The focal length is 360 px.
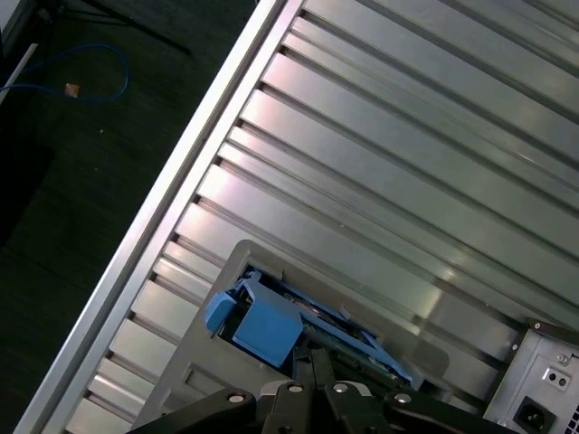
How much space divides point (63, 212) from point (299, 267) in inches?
42.09

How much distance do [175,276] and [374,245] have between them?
18.1cm

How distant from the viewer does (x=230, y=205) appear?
323mm

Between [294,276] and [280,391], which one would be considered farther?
[294,276]

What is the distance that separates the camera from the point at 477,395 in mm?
322

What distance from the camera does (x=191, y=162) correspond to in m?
0.333

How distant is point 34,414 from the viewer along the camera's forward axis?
1.018 ft

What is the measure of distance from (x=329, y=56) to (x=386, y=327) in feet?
0.829

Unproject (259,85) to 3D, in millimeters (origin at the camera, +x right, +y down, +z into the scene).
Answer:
(-28, -126, 330)

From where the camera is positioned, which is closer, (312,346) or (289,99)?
(312,346)

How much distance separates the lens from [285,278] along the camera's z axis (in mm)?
314

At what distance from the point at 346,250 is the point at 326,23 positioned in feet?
0.698

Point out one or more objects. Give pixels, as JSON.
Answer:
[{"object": "blue cable", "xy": [96, 45]}]

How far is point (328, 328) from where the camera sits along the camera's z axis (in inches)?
7.97

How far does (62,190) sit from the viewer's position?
111.5 cm

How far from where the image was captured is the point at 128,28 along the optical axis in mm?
1149

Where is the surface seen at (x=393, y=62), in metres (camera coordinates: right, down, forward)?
(0.097, -0.148, 0.331)

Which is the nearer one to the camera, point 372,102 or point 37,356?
point 372,102
